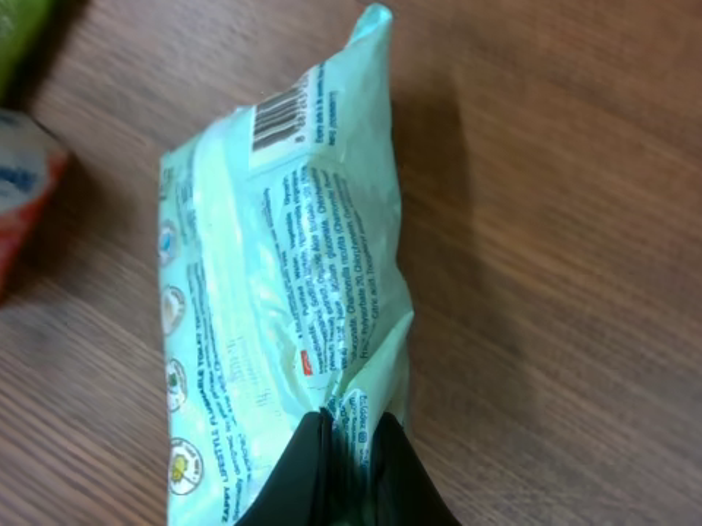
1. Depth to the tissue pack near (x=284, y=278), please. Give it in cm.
9.7 centimetres.
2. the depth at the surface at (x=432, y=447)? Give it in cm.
14.9 centimetres.
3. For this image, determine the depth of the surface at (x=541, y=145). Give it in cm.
13.4 centimetres.
